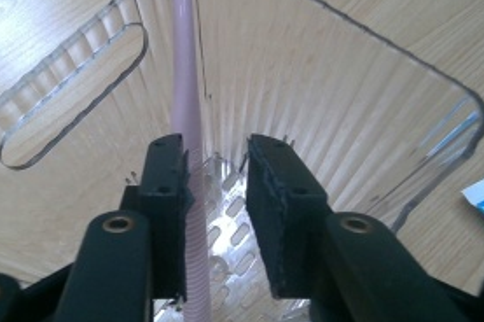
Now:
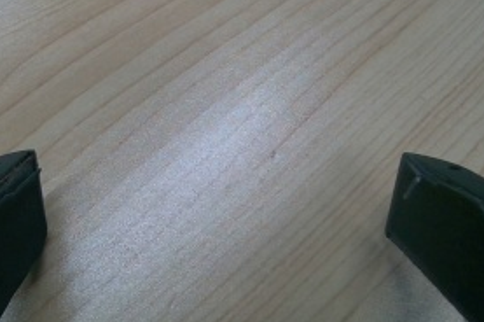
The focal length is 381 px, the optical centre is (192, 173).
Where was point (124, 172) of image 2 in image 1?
out of view
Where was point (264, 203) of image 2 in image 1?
out of view
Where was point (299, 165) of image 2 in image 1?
out of view
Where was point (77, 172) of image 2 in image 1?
out of view
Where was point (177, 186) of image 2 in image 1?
out of view
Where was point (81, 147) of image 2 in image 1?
out of view
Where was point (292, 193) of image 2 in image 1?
out of view
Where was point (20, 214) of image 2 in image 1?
on the gripper
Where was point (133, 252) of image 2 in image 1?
out of view
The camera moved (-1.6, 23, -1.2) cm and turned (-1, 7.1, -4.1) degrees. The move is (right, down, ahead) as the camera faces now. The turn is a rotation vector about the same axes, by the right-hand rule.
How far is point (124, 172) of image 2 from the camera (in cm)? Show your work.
In image 1: out of view, so can't triangulate
Depth ~ 10.7 cm
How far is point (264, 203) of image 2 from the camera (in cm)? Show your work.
In image 1: out of view, so can't triangulate
Depth ~ 10.6 cm
